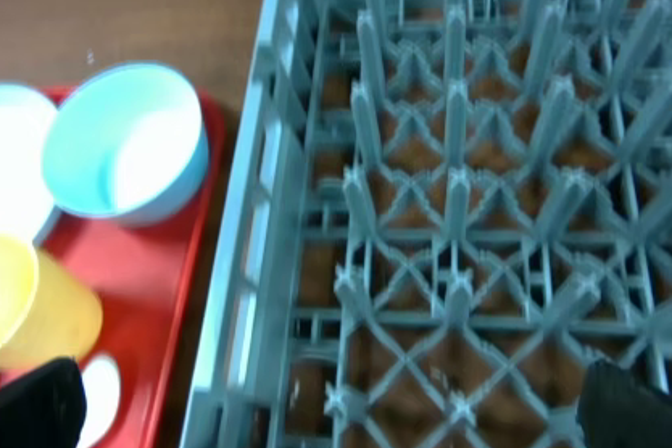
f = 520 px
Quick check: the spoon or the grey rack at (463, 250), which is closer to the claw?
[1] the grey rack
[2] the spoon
[1]
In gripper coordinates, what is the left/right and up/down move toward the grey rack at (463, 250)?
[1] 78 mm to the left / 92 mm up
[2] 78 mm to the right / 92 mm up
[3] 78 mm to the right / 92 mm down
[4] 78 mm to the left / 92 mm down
[3]
